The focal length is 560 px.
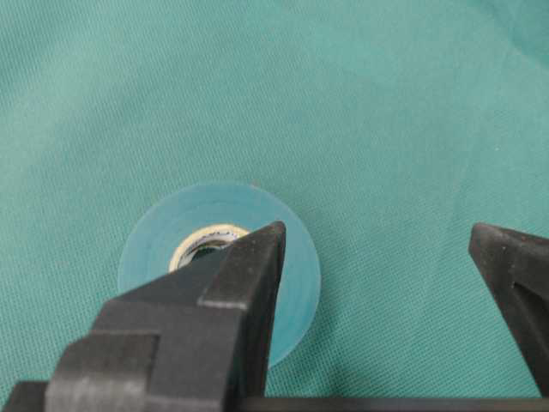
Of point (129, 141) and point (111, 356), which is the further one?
point (129, 141)

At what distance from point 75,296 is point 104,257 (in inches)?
0.68

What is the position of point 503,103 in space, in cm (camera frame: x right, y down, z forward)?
(10.6, -5.0, 25.3)

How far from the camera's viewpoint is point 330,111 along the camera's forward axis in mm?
240

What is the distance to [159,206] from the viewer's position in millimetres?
199

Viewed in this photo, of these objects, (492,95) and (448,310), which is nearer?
(448,310)

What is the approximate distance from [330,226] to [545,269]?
109mm

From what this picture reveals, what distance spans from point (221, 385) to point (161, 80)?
18.2 centimetres

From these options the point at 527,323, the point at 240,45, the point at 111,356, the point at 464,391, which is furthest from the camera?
the point at 240,45

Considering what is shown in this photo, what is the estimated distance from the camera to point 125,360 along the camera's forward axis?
76 millimetres

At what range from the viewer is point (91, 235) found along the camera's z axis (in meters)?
0.21

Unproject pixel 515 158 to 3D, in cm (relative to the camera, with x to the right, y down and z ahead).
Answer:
(10.8, -2.5, 24.6)

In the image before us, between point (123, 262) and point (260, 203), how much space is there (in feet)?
0.17

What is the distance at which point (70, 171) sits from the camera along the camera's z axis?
0.708 ft

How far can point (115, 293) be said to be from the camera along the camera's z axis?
205 mm

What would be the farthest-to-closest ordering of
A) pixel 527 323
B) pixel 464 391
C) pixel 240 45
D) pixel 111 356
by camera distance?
pixel 240 45 > pixel 464 391 > pixel 527 323 > pixel 111 356

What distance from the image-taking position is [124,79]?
229mm

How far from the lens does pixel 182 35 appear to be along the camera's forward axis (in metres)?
0.24

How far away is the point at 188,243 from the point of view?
7.75 inches

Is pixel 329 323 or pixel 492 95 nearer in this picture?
pixel 329 323

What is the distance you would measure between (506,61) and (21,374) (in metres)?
0.24

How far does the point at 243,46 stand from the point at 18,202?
0.368 feet

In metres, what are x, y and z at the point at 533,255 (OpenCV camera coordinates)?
(0.061, 0.010, 0.129)
